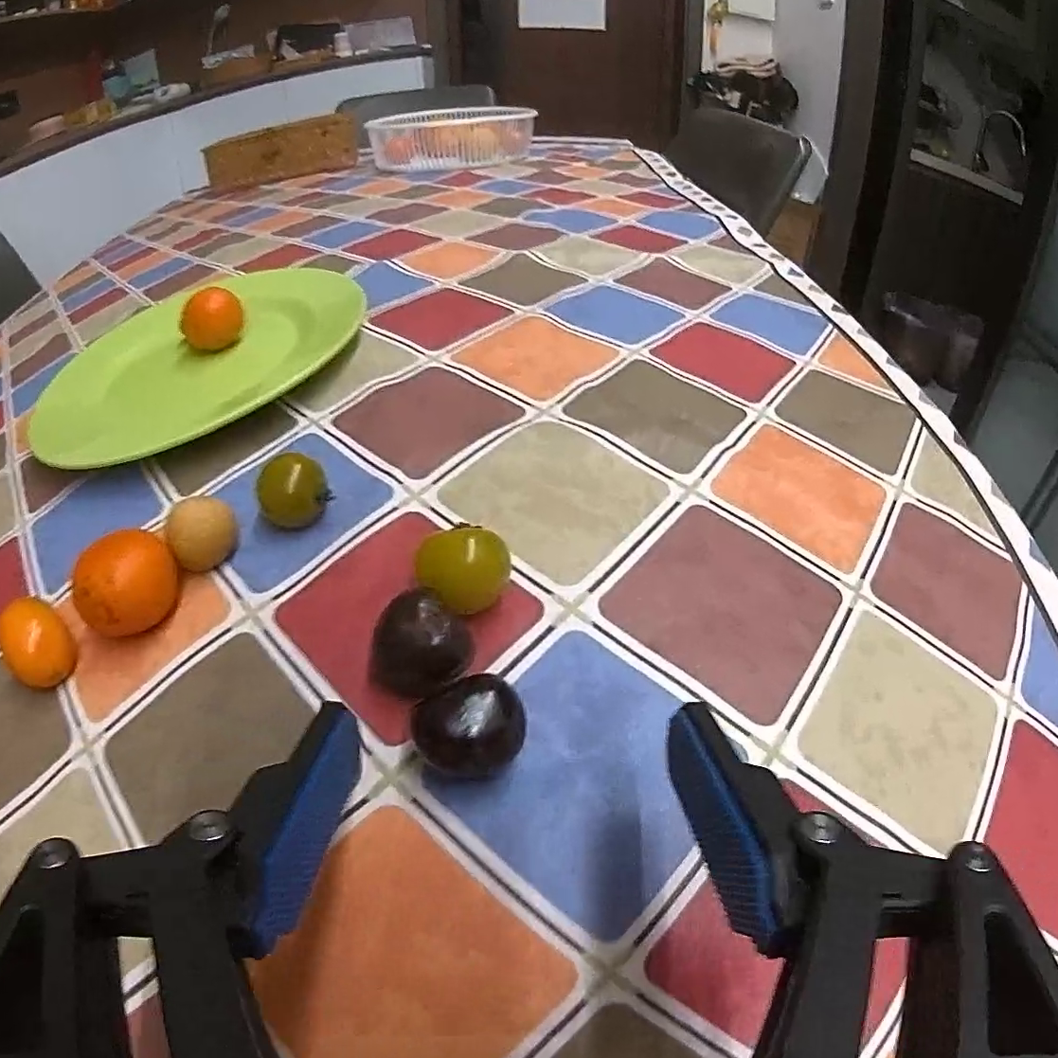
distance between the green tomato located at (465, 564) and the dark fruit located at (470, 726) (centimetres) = 5
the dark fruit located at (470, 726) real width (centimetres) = 3
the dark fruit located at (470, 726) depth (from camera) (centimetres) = 14
